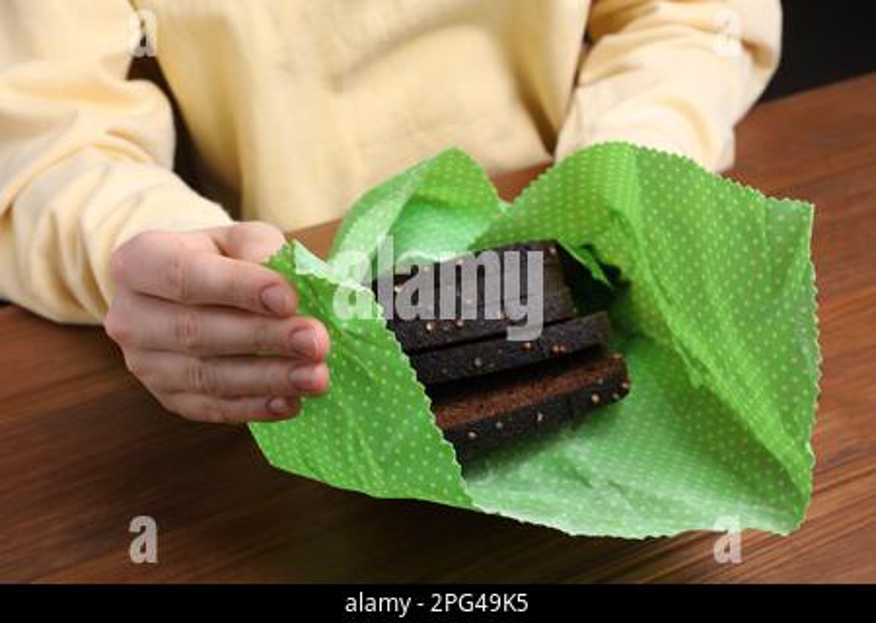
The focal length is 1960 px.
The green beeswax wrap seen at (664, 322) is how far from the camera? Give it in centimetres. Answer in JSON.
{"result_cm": 84.5}
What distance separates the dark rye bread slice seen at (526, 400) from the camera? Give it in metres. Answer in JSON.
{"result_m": 0.806}
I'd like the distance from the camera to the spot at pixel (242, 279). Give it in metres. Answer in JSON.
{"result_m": 0.781}
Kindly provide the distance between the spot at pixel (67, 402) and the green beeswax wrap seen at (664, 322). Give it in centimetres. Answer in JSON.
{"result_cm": 28.4}
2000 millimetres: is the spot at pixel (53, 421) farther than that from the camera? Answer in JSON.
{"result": false}
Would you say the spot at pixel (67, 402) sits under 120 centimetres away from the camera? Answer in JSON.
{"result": true}
